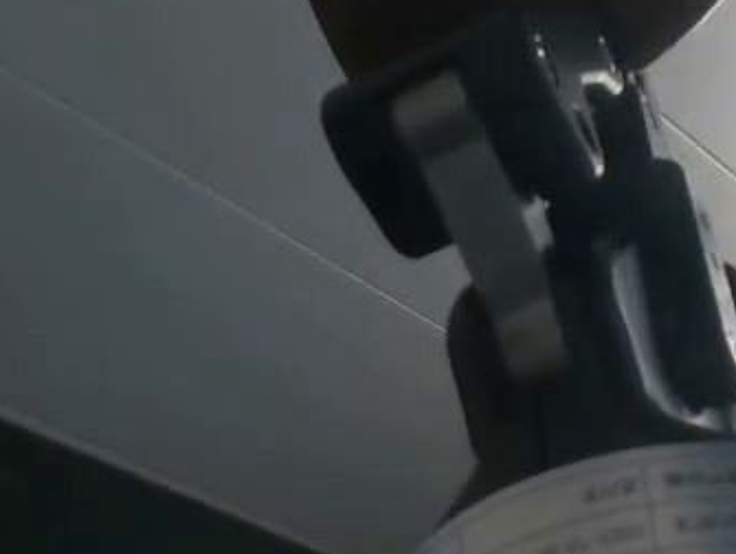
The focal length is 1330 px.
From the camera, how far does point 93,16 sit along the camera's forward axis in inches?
55.34

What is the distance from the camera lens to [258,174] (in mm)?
1593

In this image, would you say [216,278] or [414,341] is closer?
[216,278]

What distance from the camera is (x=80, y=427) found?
1.79 meters

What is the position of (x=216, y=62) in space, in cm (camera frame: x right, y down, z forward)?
(-16.7, -23.7, 147.7)

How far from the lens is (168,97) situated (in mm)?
1494

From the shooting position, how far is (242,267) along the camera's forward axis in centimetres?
168.5

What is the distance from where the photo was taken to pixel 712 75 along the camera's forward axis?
5.318 feet

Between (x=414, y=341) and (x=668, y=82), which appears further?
(x=414, y=341)

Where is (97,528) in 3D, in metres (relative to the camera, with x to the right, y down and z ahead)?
(-0.349, 0.325, 1.762)

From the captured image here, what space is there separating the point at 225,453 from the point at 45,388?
0.29m

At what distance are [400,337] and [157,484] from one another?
1.322 ft

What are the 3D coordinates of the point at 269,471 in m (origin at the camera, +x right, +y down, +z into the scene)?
(-0.143, 0.282, 1.954)

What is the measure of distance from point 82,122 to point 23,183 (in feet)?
0.34

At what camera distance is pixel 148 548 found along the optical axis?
1.81 meters

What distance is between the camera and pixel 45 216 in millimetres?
1563

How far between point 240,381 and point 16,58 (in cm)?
58.3

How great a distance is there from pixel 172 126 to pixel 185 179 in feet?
0.27

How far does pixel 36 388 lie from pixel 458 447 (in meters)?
0.65

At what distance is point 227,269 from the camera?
66.21 inches
